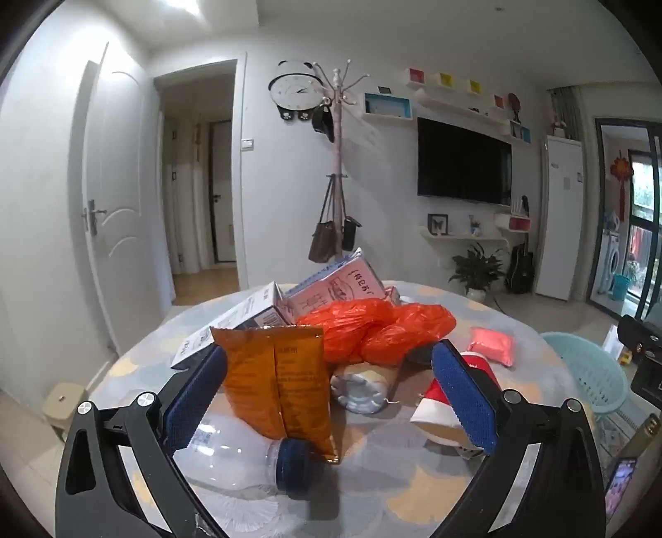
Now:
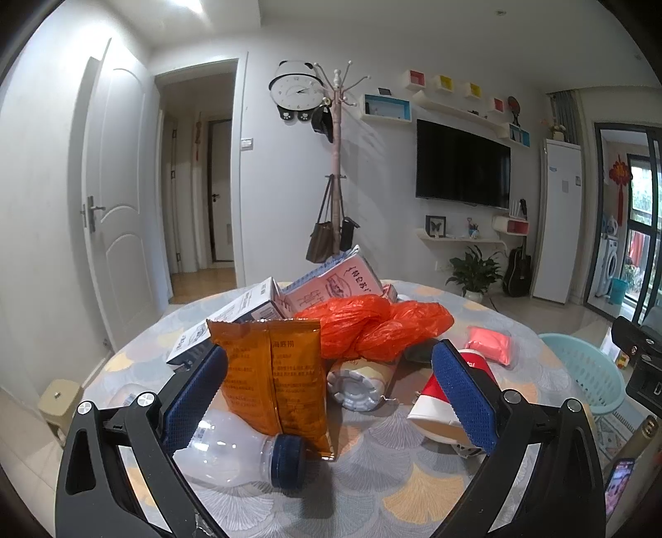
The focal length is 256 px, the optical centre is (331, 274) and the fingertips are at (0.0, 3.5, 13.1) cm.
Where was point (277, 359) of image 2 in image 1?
[281, 365]
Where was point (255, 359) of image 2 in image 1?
[259, 365]
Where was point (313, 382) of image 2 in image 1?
[317, 387]
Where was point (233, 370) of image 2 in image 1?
[238, 376]
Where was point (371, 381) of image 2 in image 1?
[374, 384]
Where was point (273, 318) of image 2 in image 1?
[276, 323]
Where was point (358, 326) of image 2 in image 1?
[361, 331]
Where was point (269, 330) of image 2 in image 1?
[273, 337]
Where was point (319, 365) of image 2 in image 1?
[322, 370]
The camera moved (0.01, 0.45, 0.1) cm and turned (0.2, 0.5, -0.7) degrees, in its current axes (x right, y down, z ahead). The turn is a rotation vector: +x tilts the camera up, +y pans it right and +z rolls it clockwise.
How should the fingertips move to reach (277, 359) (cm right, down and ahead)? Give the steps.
Same point in image 1: (281, 365)
Lens distortion: small
Without the rotation = (281, 365) rotated by (-0.2, -0.5, 0.7) degrees = (277, 366)
Disparity in y = 366 - 359 = 7 px, too small to triangulate
Depth by eye ≈ 15.4 cm
Right of the camera ≈ -3.4 cm
Down from the camera ≈ 5.4 cm
From the fingertips = (right, down, depth) - fingertips = (-3.4, 5.4, 15.4) - (0.0, 3.5, 13.1) = (-3.4, 1.9, 2.3) cm
Would the fingertips close on that exact spot? no
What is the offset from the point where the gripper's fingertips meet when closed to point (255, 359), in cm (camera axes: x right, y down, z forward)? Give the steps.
Same point in image 1: (259, 365)
Lens distortion: small
Without the rotation = (259, 365) rotated by (-0.2, -0.5, 0.7) degrees = (255, 365)
Disparity in y = 365 - 359 = 6 px, too small to triangulate
Depth by eye ≈ 15.4 cm
Right of the camera ≈ -4.9 cm
Down from the camera ≈ 5.5 cm
From the fingertips = (right, down, depth) - fingertips = (-4.9, 5.5, 15.4) - (0.0, 3.5, 13.1) = (-4.9, 2.0, 2.3) cm
Would the fingertips close on that exact spot? no
